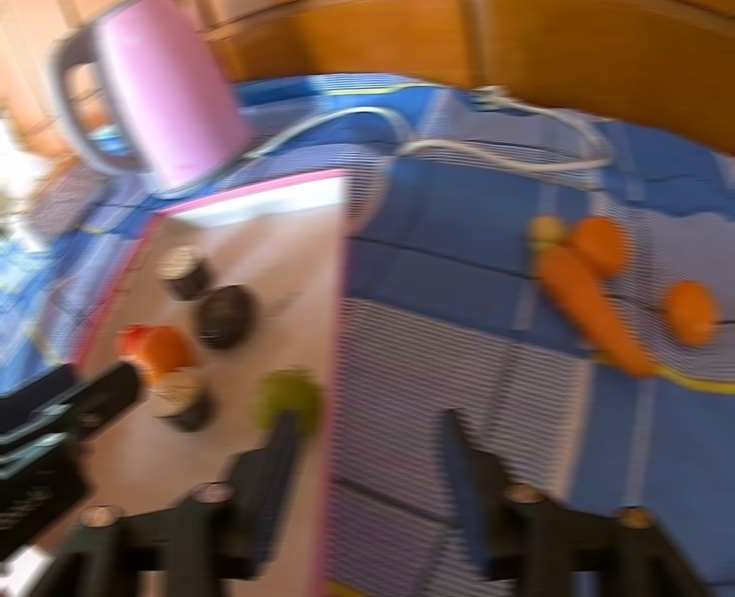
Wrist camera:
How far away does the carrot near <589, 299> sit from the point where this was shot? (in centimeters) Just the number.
18.8
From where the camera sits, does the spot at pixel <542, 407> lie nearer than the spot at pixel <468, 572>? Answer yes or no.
No.
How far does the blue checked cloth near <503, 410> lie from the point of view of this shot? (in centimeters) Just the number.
17.7
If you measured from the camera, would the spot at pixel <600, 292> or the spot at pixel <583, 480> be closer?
spot at pixel <583, 480>
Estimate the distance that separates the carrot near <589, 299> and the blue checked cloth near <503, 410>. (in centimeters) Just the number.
7.8
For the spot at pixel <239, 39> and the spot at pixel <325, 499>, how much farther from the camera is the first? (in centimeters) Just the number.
31.7
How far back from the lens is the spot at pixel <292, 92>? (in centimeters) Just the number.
47.7
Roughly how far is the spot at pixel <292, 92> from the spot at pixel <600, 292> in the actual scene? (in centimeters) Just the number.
46.3
